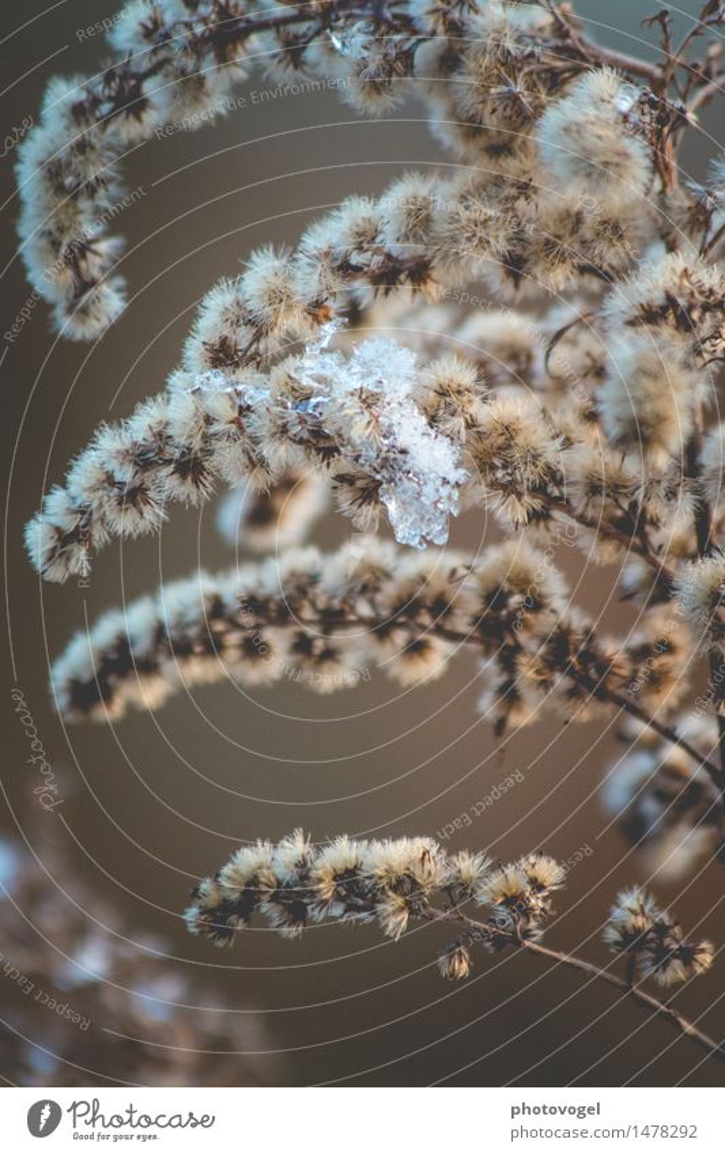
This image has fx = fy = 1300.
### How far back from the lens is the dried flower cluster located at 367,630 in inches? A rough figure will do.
5 inches, roughly.

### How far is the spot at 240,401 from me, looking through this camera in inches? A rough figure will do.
Looks like 5 inches.

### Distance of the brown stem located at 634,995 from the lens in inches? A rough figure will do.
Depth: 5 inches.

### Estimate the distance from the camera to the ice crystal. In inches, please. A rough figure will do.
Depth: 5 inches.

